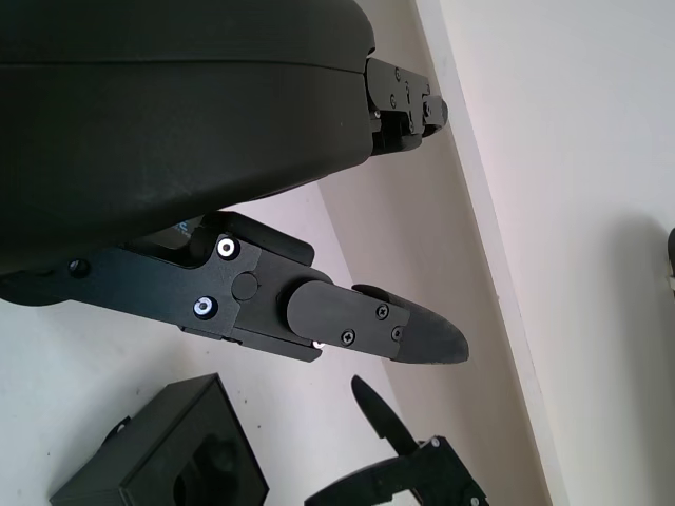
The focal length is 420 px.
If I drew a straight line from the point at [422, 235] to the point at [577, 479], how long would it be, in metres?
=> 0.698 metres
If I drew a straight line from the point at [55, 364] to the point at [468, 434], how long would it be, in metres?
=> 0.800 metres
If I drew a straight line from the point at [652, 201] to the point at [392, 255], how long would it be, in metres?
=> 0.510 metres
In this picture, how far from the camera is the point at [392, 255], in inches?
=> 26.7 inches
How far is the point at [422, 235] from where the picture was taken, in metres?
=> 0.675 metres
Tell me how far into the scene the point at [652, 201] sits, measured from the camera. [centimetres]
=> 75.9 centimetres
